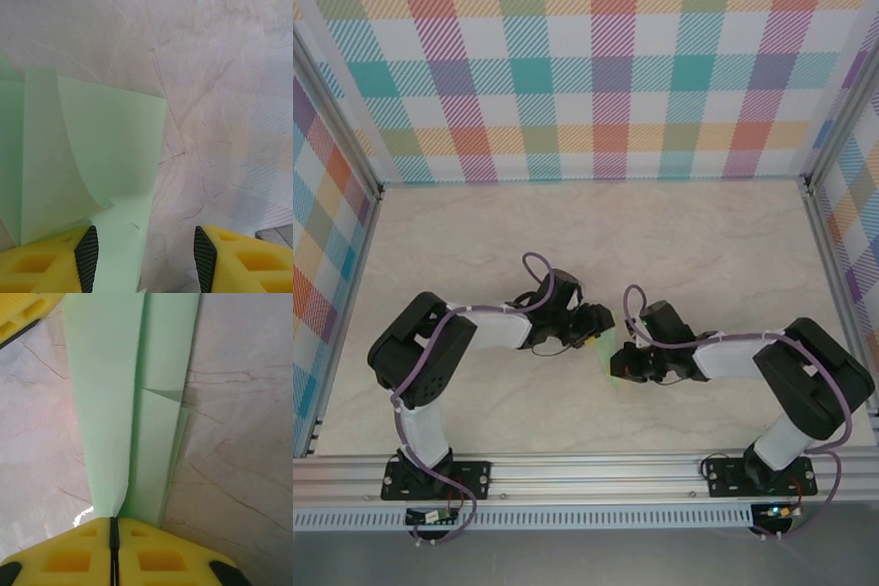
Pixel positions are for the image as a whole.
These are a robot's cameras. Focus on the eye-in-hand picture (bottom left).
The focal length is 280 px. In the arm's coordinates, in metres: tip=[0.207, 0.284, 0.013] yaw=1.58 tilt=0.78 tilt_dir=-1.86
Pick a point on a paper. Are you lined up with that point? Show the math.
Paper: at (106, 399)
Spot straight below the gripper: (126, 524)
Offset right in the image ≈ -0.007 m
Offset up in the image ≈ 0.044 m
Image right, in the arm's axes = (cos(yaw), sin(yaw)) = (cos(1.58), sin(1.58)) = (-0.009, 1.000)
Image up, in the arm's axes = (-sin(yaw), cos(yaw)) = (-1.000, -0.009)
Move = offset right * image right + offset up * image up = -0.007 * (-0.009, 1.000) + 0.044 * (-1.000, -0.009) = (-0.044, -0.007) m
New position = tip + move = (0.207, 0.284) + (-0.044, -0.007) = (0.163, 0.277) m
Distance to move = sqrt((-0.044)^2 + (-0.007)^2) = 0.045 m
Lined up (within 0.02 m)? 0.045 >= 0.02, so no
